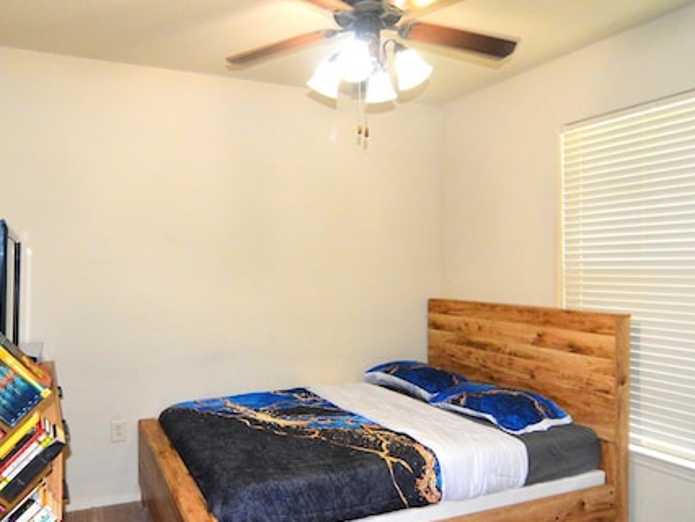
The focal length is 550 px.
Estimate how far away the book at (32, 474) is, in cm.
165.8
